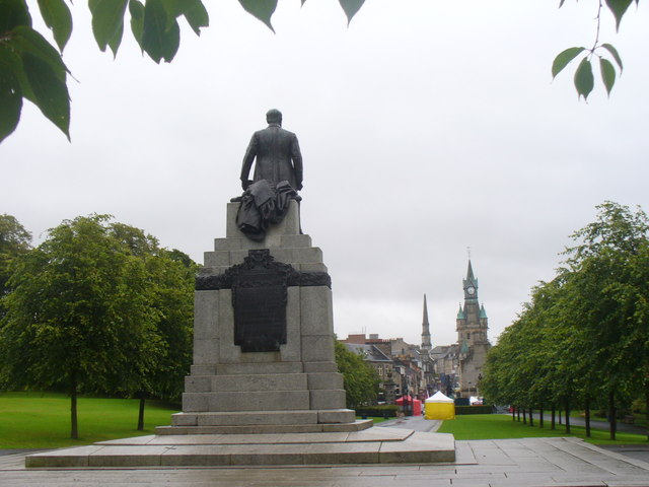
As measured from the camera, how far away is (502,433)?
126 feet

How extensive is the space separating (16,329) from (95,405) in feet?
104

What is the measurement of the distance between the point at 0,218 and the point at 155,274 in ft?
113

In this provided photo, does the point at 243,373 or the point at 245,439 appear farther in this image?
the point at 243,373

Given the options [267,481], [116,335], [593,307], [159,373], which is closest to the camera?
[267,481]

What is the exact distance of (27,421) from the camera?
38.3m

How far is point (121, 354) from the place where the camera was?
32.3m

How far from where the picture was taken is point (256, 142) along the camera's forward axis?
19.0m

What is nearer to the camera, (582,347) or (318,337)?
(318,337)

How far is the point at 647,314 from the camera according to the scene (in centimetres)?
2478

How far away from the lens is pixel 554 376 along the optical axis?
39.5 metres

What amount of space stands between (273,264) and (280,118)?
479cm

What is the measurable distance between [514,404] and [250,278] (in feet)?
138

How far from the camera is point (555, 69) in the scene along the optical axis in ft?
8.88

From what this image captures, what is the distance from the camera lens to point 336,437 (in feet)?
44.8

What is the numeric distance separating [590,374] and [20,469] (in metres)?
22.1

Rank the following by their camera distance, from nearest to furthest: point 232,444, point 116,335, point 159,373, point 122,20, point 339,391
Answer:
point 122,20, point 232,444, point 339,391, point 116,335, point 159,373

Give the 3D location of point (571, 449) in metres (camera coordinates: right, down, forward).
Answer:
(5.04, 4.21, 14.20)

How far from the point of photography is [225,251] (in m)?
17.9

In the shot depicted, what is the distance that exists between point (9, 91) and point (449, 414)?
71481mm

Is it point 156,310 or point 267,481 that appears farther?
point 156,310

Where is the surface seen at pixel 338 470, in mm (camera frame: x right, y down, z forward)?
(217, 3598, 11047)

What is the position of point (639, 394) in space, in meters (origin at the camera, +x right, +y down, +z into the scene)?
(14.79, 7.07, 32.69)
